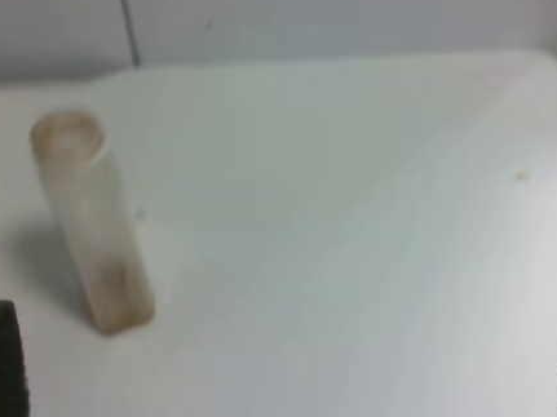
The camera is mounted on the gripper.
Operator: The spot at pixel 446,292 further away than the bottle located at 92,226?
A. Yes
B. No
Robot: A
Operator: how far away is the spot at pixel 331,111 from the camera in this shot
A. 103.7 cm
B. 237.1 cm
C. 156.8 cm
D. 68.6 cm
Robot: D
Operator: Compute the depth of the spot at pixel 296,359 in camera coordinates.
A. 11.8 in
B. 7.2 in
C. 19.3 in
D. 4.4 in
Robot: C
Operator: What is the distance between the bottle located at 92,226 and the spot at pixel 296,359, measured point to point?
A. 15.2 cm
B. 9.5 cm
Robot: A
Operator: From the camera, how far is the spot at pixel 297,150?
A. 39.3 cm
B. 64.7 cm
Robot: B
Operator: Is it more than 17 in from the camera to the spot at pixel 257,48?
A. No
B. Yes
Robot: B
